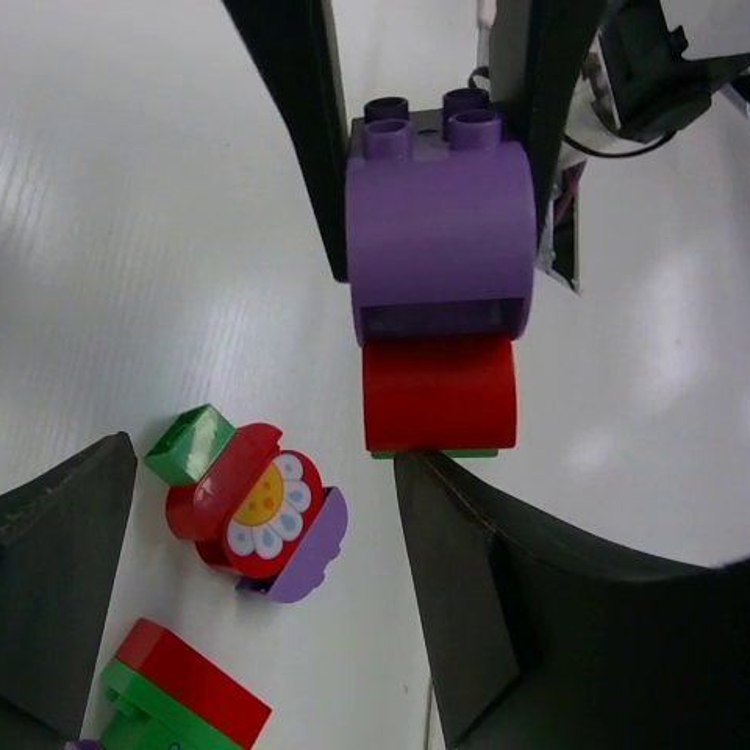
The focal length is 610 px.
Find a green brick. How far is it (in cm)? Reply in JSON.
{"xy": [197, 436], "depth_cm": 27.0}
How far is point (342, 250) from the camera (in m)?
0.133
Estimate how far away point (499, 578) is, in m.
0.079
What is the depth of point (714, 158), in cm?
72.4
